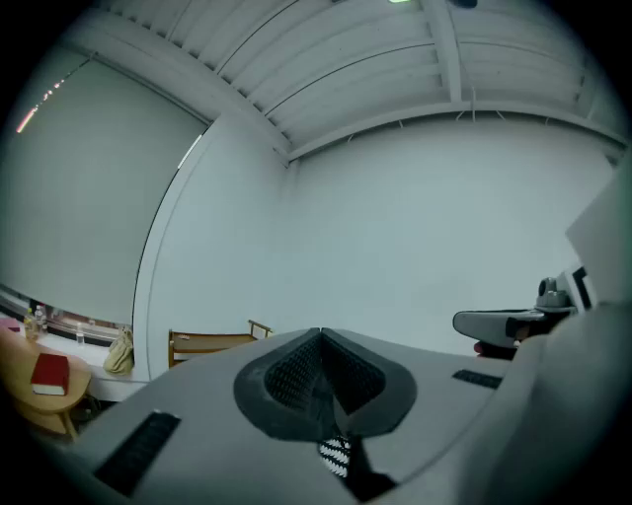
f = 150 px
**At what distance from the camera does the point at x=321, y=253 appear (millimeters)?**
The point at x=321, y=253 sits about 1213 millimeters away.

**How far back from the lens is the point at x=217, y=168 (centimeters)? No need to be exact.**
104 centimeters from the camera.

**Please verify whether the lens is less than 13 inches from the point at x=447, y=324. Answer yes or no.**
no

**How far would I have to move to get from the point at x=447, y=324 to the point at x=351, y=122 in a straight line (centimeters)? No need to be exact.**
Around 196 centimeters.

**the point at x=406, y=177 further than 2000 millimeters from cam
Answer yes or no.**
no

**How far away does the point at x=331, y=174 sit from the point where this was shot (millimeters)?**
Looks like 1410 millimeters.

